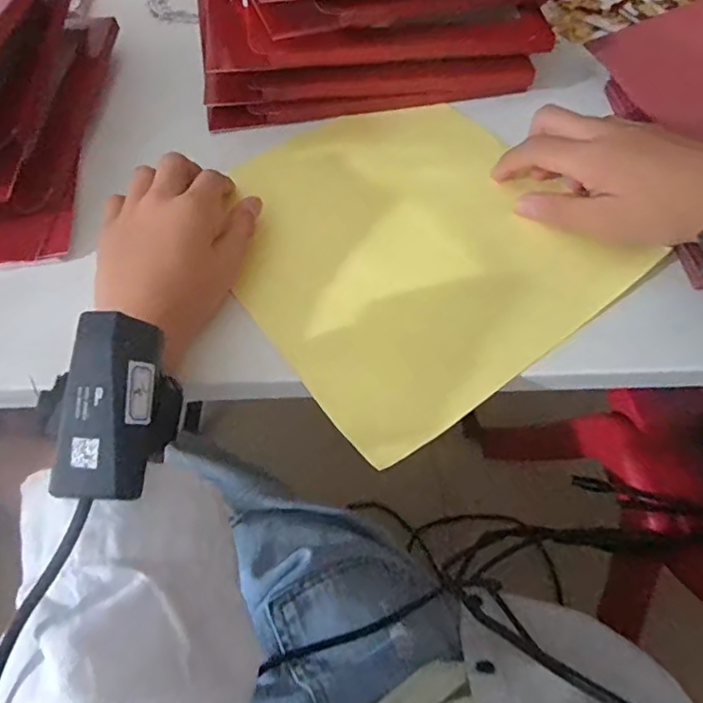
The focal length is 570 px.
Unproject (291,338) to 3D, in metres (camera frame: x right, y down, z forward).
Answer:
(-0.034, -0.009, 0.311)

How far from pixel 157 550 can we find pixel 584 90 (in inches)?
16.54

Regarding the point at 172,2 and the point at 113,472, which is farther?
the point at 172,2

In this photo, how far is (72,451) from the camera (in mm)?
211

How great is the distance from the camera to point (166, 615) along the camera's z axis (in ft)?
0.754

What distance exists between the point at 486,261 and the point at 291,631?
270 millimetres

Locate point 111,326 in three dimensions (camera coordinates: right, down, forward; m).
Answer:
(-0.094, -0.011, 0.215)

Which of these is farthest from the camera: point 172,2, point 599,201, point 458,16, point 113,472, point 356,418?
point 172,2

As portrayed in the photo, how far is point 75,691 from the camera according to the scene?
0.667ft

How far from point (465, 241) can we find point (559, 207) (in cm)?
5.6

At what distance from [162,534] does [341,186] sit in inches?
9.25

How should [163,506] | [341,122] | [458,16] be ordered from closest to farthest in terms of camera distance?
1. [163,506]
2. [458,16]
3. [341,122]

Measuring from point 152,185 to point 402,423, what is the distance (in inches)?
7.27

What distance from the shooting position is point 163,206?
11.33 inches

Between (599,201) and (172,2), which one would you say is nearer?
(599,201)

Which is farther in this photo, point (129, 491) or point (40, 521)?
point (40, 521)

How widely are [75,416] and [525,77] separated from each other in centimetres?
37.1

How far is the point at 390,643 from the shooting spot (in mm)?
394

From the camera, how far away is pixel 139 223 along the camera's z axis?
28.3 centimetres

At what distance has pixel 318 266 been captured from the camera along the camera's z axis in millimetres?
339

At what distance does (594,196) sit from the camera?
318 millimetres

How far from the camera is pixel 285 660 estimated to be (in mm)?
392

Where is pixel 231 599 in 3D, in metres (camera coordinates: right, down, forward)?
(-0.056, 0.111, 0.274)
